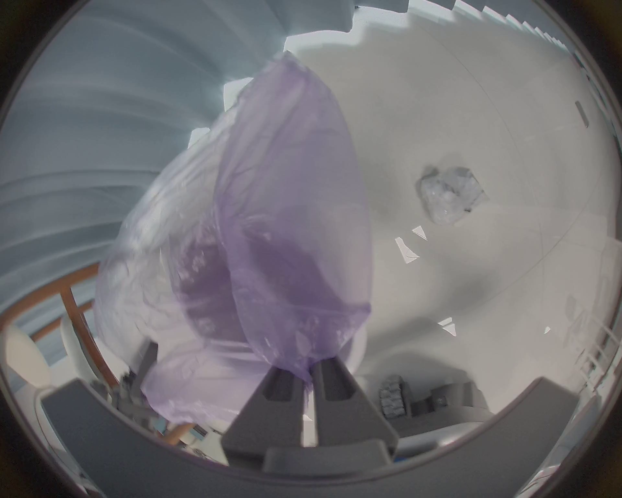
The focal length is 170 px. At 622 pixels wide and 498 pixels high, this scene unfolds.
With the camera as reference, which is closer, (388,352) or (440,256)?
(440,256)

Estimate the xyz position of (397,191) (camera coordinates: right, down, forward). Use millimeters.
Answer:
(172, -117, 298)

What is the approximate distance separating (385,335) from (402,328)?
0.045 m

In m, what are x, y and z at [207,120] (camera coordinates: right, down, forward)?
(-0.239, -0.298, 0.284)

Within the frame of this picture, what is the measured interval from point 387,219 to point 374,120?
0.208m

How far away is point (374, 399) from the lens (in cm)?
42.5

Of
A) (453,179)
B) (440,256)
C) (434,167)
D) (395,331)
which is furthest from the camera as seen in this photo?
(395,331)

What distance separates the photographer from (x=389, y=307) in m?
0.358

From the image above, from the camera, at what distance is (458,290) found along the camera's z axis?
304mm

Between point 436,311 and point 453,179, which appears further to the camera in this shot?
point 436,311

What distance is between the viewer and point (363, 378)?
0.429 metres

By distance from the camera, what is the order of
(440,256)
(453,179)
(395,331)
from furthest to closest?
(395,331) > (440,256) > (453,179)

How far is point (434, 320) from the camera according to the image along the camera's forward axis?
0.334m

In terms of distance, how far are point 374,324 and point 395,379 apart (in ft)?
0.724

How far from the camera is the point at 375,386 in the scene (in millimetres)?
427

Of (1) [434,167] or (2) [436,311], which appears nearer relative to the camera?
(1) [434,167]

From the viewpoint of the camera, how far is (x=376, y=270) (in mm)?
346

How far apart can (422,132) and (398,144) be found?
62mm

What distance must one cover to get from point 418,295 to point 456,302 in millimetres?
110

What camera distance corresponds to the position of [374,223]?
1.066 feet

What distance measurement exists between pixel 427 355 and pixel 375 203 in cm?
43.3

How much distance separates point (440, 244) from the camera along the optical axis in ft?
0.973

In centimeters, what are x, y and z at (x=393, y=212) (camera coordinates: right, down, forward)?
(16.5, -7.6, 31.1)
